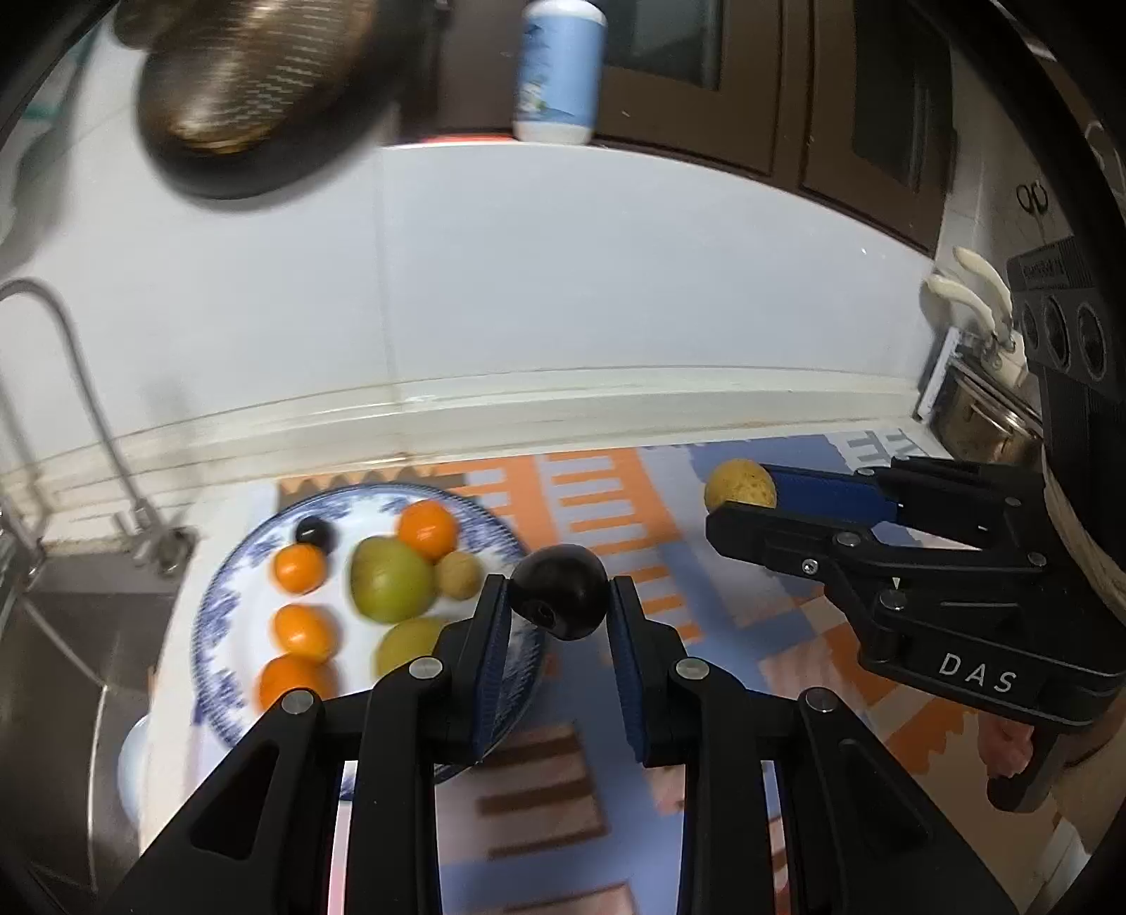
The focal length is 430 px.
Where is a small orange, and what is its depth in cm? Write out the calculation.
Pixel: (428, 526)
Endpoints: (404, 510), (456, 547)
Size in the image = sqrt((456 - 404)^2 + (547 - 510)^2) = 64 px
Actual size: about 3.9 cm
Distance from the camera = focal length * actual size / size in the image = 430 * 3.9 / 64 = 26.2 cm
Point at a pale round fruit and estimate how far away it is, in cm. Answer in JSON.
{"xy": [737, 481], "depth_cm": 14.1}
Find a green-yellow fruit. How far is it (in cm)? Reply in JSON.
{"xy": [388, 576], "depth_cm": 20.3}
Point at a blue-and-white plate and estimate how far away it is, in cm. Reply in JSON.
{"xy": [232, 637], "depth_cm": 19.1}
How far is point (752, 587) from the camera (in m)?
0.262
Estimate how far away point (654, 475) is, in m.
0.348
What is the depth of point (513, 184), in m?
0.251
